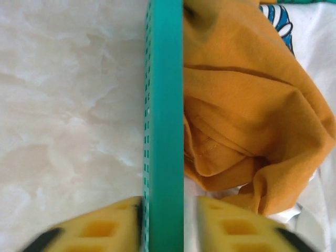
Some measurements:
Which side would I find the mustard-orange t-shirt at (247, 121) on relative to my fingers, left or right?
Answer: right
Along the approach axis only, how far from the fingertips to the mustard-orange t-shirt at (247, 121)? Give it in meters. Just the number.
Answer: 0.082
